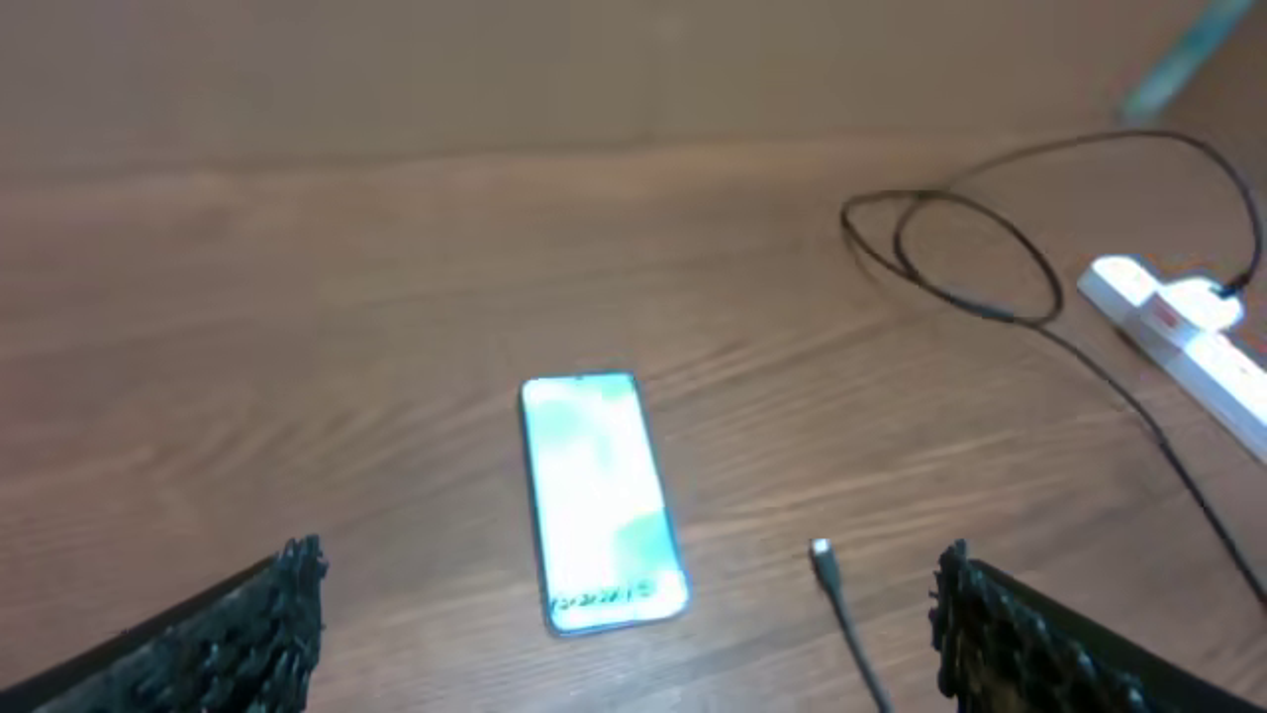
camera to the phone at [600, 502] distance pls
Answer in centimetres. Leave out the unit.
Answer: 37.0
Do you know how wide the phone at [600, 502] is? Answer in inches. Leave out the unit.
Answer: 3.0
